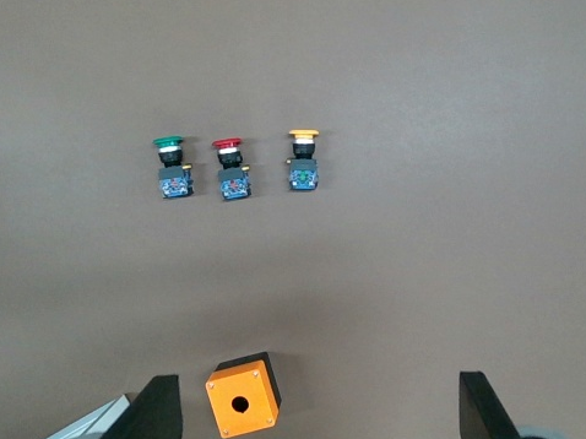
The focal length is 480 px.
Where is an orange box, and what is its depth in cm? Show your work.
Position in the image: (243, 391)
Endpoints: (234, 359), (252, 430)
Size in the image = √((252 - 234)² + (430 - 359)²) = 73 px
Actual size ≈ 9.5 cm
Depth = focal length · actual size / size in the image = 480 · 9.5 / 73 = 62.5 cm
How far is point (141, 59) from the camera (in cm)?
62.8
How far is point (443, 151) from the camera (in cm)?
63.8
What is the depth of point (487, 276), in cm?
65.3
